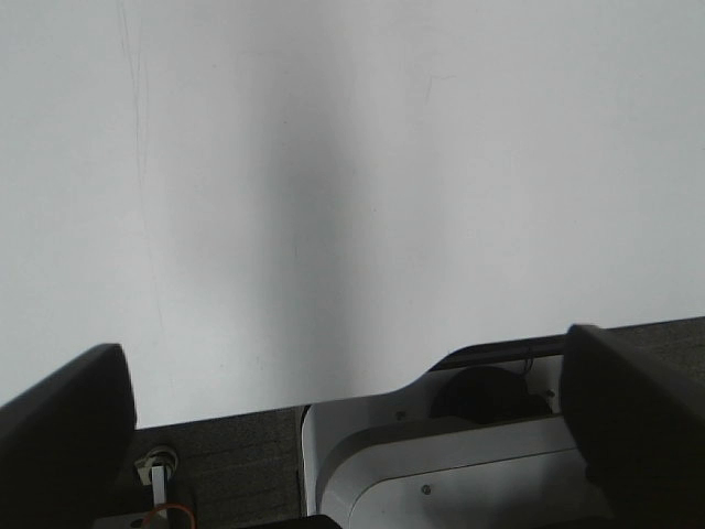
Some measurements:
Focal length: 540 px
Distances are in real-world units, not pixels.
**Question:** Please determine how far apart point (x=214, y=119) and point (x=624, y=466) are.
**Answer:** 28.6 cm.

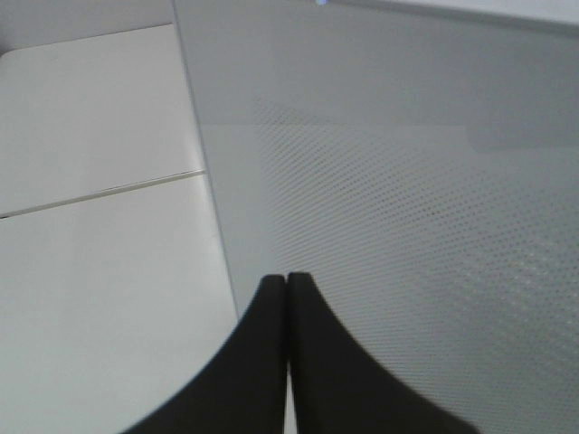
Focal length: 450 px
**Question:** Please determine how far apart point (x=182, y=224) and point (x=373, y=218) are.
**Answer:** 31.8 cm.

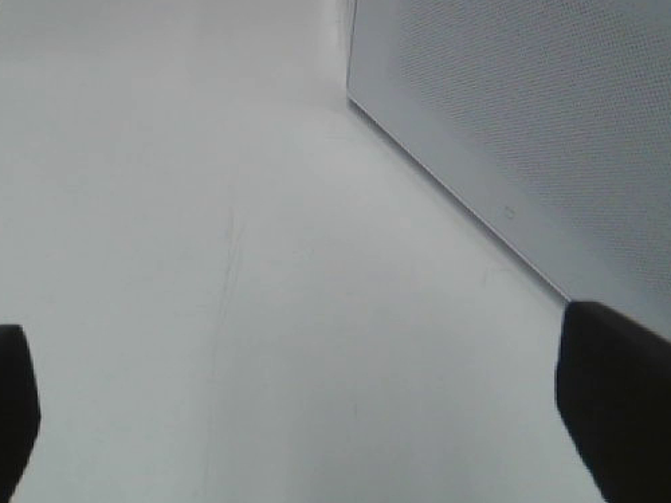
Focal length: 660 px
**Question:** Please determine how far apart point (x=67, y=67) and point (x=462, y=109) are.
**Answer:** 35.7 cm.

